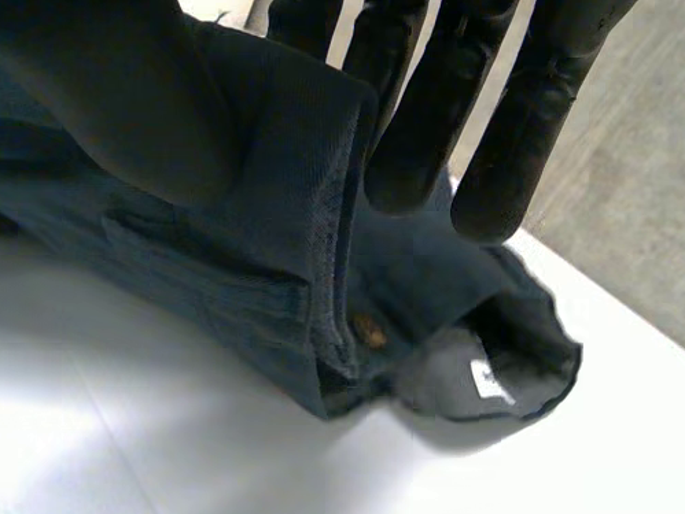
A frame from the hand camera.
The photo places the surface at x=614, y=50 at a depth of 55.8 cm.
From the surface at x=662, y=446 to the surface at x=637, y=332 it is 15.0 cm.
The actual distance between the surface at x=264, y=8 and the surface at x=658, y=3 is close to 56.6 cm.
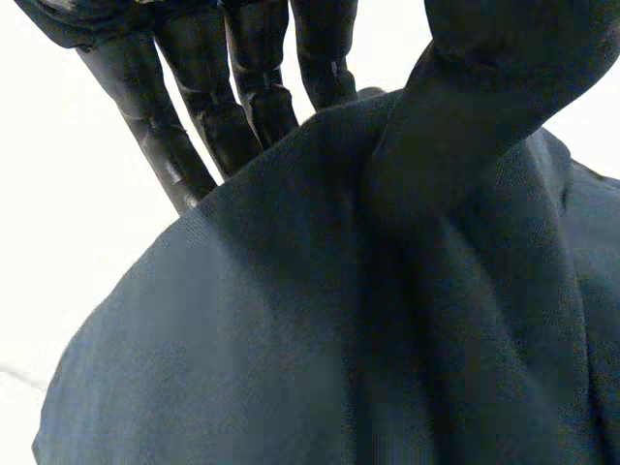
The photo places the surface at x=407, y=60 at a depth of 61.3 cm.
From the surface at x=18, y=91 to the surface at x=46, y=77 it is 3.8 cm.
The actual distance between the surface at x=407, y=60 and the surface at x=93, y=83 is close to 46.5 cm.
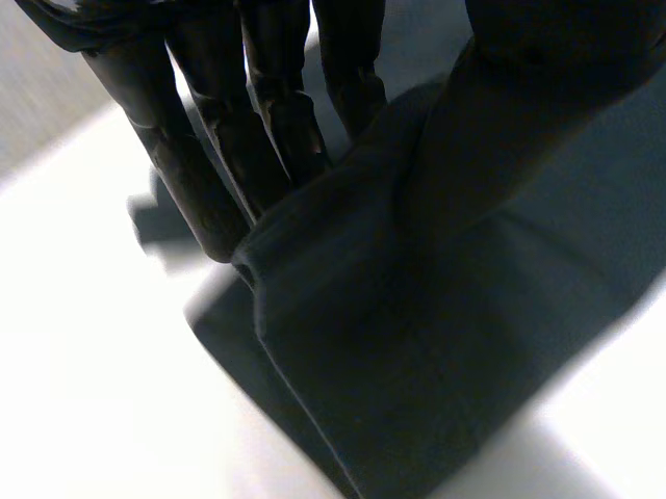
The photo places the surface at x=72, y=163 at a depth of 51.9 cm.
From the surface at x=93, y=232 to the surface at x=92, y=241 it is 1.6 cm.
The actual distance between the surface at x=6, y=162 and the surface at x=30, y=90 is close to 11.8 cm.
